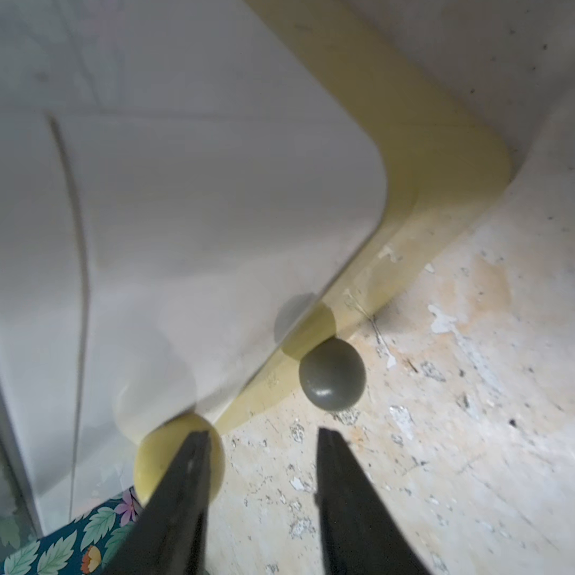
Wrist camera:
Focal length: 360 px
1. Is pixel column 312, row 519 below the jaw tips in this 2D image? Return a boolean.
true
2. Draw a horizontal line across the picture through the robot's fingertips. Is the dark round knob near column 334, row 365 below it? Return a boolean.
false
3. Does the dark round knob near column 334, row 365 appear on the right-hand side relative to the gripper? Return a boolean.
true
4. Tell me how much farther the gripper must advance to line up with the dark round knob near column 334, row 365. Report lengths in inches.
~1.9 in
